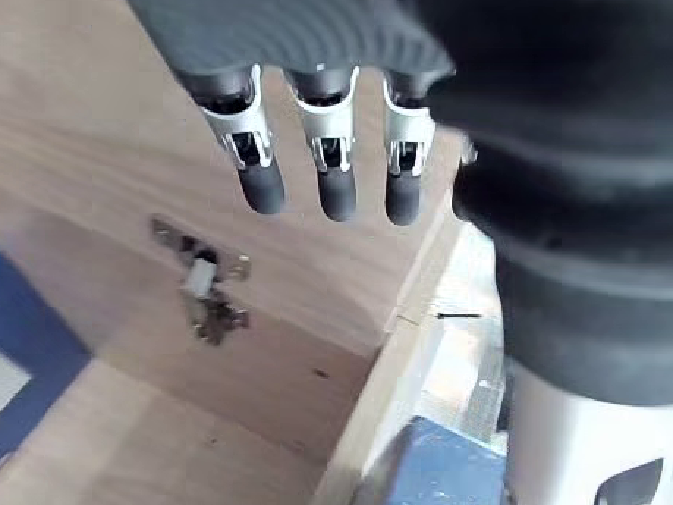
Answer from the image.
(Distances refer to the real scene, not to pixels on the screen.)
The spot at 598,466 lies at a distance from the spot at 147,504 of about 0.51 m.
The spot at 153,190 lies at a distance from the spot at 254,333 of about 0.11 m.
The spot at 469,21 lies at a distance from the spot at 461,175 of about 0.02 m.
